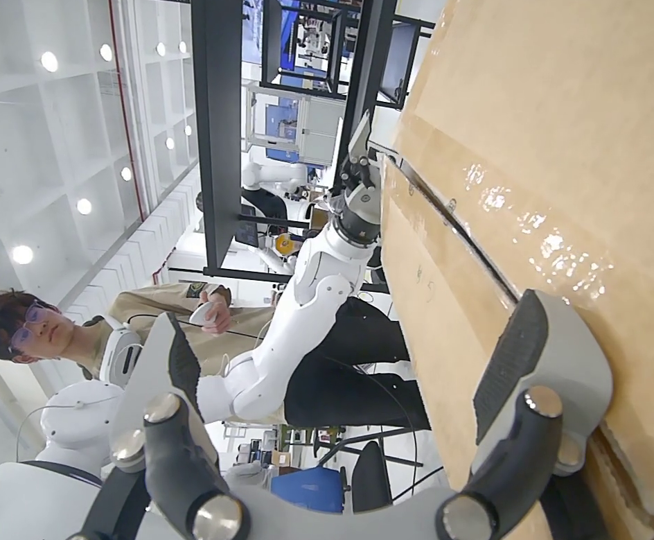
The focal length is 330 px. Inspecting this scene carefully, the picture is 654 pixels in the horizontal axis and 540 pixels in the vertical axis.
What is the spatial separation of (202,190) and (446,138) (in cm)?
65.9

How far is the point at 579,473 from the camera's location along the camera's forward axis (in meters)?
0.068

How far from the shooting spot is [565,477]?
0.224ft

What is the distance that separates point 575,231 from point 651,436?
5.7 centimetres

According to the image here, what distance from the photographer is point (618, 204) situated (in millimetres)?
81

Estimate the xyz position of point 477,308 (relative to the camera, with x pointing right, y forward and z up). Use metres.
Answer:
(0.068, 0.148, -0.019)

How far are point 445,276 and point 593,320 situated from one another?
101mm

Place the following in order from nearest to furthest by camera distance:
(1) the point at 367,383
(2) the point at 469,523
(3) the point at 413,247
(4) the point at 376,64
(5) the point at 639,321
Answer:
(2) the point at 469,523 < (5) the point at 639,321 < (3) the point at 413,247 < (4) the point at 376,64 < (1) the point at 367,383

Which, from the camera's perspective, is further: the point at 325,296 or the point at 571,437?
the point at 325,296

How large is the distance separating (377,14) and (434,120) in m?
0.573

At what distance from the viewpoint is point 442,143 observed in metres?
0.195

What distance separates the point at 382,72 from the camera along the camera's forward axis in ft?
2.118

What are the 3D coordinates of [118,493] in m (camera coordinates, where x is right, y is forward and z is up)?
(-0.044, 0.072, -0.047)

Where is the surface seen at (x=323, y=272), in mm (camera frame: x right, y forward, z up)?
(-7, 488, -8)

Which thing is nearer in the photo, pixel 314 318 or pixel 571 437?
pixel 571 437

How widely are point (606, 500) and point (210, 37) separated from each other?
78.5 centimetres

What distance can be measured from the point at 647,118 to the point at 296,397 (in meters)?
0.910

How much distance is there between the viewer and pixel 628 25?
3.27 inches

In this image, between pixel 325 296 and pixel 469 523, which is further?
pixel 325 296

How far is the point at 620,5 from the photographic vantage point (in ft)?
0.282

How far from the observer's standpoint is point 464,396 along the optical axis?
0.521ft

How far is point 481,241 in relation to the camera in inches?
5.57

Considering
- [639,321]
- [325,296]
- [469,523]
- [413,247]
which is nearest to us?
[469,523]
